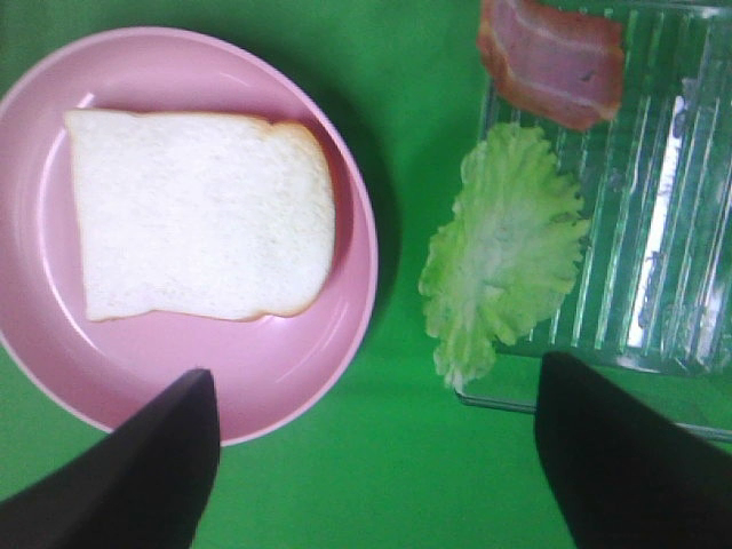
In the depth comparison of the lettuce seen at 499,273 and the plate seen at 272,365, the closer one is the lettuce.
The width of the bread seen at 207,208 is 5 inches.
